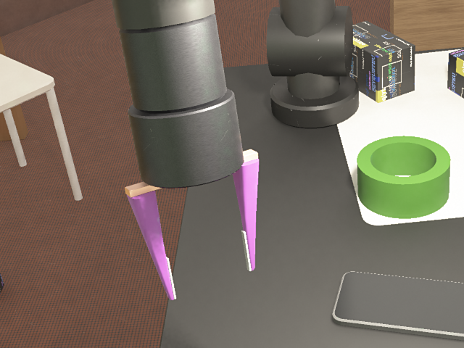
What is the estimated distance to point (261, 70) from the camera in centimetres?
126.9

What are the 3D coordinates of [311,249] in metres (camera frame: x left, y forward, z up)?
(-0.089, 0.861, -0.084)

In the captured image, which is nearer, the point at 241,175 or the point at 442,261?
the point at 241,175

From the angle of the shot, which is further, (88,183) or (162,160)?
(88,183)

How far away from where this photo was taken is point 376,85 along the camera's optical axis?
3.657 feet

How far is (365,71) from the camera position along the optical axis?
1.131m

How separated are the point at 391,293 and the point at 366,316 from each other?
0.137 feet

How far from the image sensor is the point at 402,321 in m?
0.739

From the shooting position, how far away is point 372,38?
114.4 cm

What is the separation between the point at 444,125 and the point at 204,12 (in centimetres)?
58.8

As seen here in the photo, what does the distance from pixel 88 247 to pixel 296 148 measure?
1538mm

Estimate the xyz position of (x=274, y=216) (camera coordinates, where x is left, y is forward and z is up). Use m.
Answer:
(-0.051, 0.921, -0.051)

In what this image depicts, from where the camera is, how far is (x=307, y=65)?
1.051 m

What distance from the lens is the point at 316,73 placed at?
1.065m

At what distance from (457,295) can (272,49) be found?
1.450 feet

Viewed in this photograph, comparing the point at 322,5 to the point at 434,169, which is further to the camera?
the point at 322,5

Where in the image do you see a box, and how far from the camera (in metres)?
[381,62], 1.096 metres

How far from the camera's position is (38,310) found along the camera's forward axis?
7.315ft
